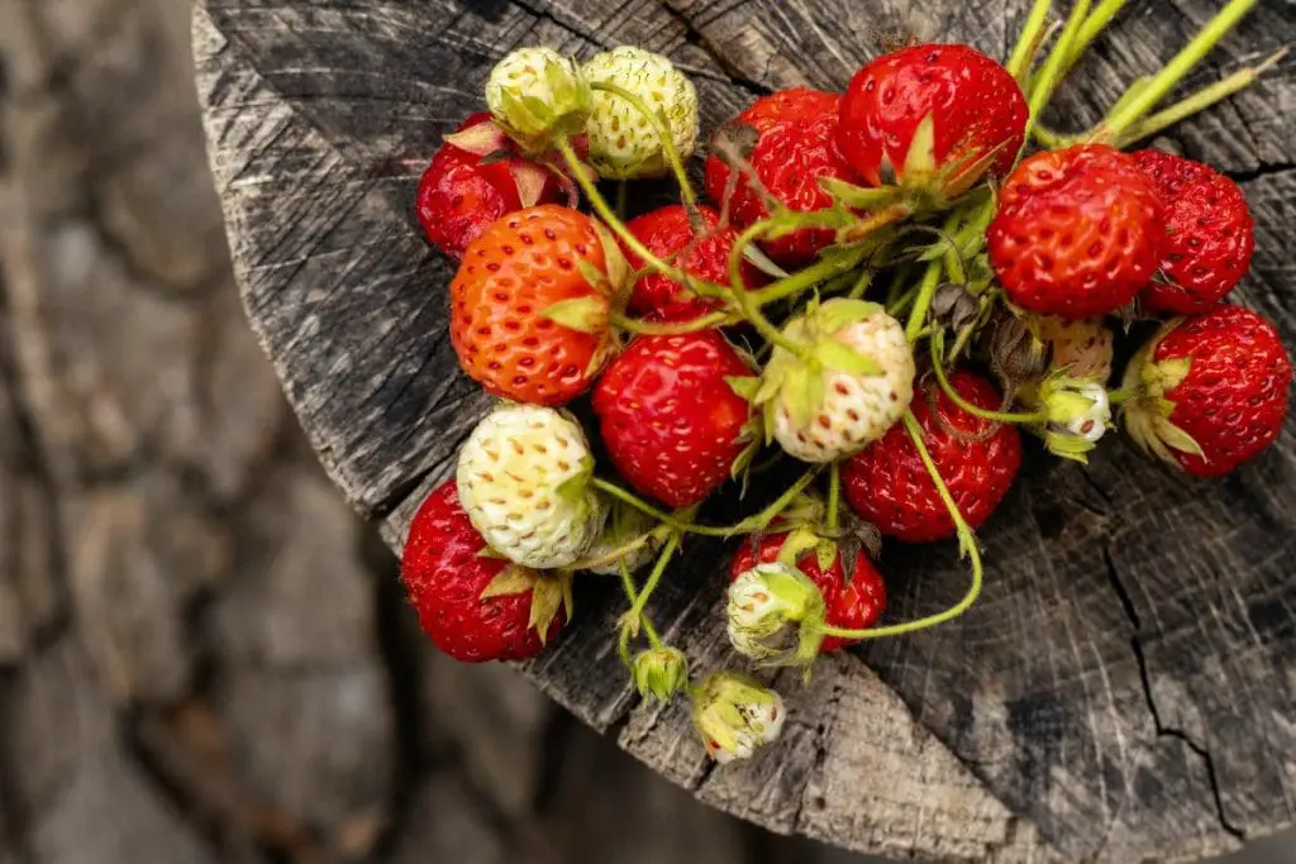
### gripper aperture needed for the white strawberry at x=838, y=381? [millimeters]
18 millimeters.

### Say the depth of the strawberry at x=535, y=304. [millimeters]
208 millimeters.

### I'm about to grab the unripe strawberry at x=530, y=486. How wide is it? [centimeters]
1.5 centimeters.

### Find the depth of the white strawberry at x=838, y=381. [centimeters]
19.9 centimeters.

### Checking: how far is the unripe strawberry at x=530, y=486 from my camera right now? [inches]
8.2 inches.

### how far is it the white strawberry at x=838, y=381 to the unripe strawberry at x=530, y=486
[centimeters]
3.7 centimeters.

